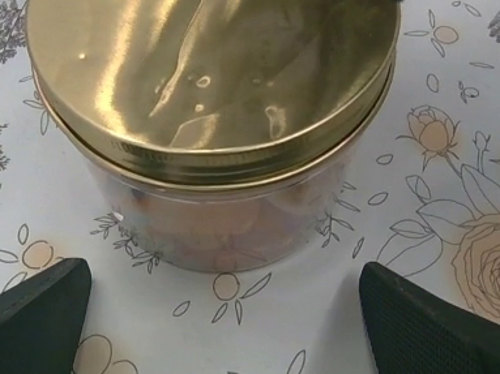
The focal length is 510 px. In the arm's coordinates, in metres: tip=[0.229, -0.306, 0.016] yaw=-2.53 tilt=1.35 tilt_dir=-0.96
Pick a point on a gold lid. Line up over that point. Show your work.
Gold lid: pixel (212, 44)
Spot straight below the gripper: (221, 271)
Error right in the picture ~ -0.002 m
Error up in the picture ~ 0.026 m
Picture right, in the arm's axes = (cos(yaw), sin(yaw)) = (cos(-2.53), sin(-2.53)) = (-0.819, -0.574)
Picture up, in the arm's axes = (-sin(yaw), cos(yaw)) = (0.574, -0.819)
Move = error right * picture right + error up * picture up = -0.002 * (-0.819, -0.574) + 0.026 * (0.574, -0.819) = (0.017, -0.020) m
New position = tip + move = (0.229, -0.306) + (0.017, -0.020) = (0.246, -0.326) m
Length of the move = sqrt(0.017**2 + (-0.020)**2) = 0.026 m
Already lined up (within 0.02 m)? 0.026 >= 0.02, so no
